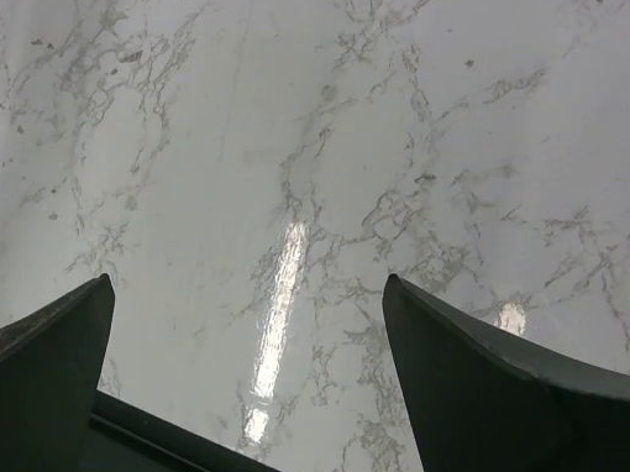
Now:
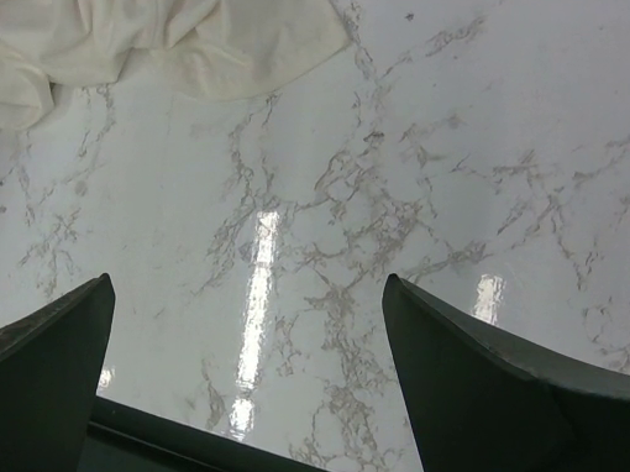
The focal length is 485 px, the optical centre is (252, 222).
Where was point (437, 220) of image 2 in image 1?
[484, 267]
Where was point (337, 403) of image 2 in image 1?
[369, 438]
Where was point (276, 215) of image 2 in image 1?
[321, 247]
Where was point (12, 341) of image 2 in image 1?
on the gripper
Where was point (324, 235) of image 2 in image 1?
[368, 271]
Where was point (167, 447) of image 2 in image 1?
[196, 463]
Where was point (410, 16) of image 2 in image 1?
[470, 63]
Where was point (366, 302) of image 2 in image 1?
hidden
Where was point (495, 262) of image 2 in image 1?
[541, 315]
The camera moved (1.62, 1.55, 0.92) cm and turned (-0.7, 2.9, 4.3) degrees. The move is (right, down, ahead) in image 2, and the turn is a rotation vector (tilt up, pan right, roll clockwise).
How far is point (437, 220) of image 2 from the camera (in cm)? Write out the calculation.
Match in image 1: (484, 267)
Lens distortion: small
Without the rotation = (484, 267) rotated by (0.7, -2.9, -4.3) degrees = (457, 244)
Disparity in y = 244 - 220 = 24 px
Pixels from centre = 244 - 222 = 22 px
Depth = (focal length × move down - pixels from centre × move ahead) / disparity = (485 × 1.55 - 22 × 0.92) / 24 = (751.75 - 20.24) / 24 = 731.51 / 24 = 30.5 cm
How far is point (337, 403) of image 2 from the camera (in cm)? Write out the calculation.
Match in image 1: (369, 438)
Lens distortion: small
Without the rotation = (369, 438) rotated by (0.7, -2.9, -4.3) degrees = (358, 420)
Disparity in x = 358 - 337 = 21 px
Pixels from centre = 358 - 252 = 106 px
Depth = (focal length × move right - pixels from centre × move ahead) / disparity = (485 × 1.62 - 106 × 0.92) / 21 = (785.7 - 97.52) / 21 = 688.18 / 21 = 32.8 cm
